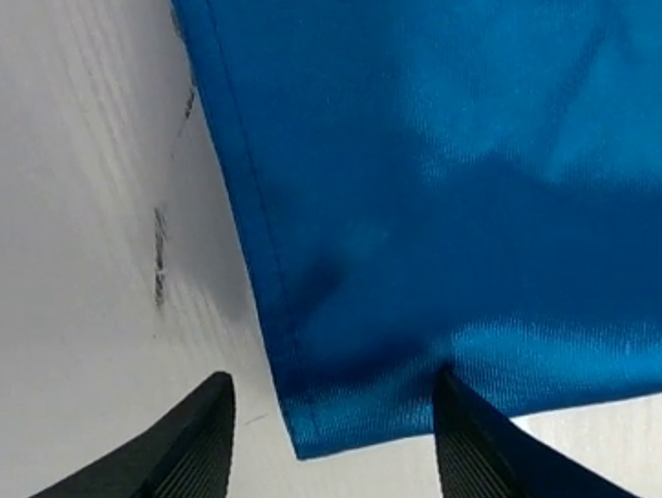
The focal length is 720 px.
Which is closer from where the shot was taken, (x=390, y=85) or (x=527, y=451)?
(x=527, y=451)

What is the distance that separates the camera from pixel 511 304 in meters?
0.159

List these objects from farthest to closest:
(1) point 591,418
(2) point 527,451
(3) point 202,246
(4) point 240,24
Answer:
(1) point 591,418 → (3) point 202,246 → (4) point 240,24 → (2) point 527,451

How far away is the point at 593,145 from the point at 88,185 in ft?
0.327

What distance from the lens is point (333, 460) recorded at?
0.611ft

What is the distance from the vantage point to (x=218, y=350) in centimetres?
16.4

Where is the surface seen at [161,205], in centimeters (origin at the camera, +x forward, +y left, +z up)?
(14.5, 3.4, 0.8)

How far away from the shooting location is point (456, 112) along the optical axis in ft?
0.455

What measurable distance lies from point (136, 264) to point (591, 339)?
0.339 ft

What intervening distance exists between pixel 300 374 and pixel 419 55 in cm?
7.3

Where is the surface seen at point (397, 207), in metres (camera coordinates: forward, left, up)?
(0.148, -0.014, 0.008)

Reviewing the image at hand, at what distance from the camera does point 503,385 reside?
0.166m

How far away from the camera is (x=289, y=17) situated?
128 mm

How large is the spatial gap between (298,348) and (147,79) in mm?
64

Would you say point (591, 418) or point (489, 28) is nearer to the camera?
point (489, 28)

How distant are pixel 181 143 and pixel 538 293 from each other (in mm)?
83

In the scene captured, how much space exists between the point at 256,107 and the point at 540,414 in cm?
10.8

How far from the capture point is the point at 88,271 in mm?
151

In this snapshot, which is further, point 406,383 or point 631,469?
point 631,469

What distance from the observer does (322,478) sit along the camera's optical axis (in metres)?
0.190

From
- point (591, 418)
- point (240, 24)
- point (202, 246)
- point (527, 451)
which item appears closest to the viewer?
point (527, 451)

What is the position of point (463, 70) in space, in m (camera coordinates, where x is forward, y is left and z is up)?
(0.135, -0.025, 0.033)

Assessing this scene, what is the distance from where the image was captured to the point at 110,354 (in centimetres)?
16.3
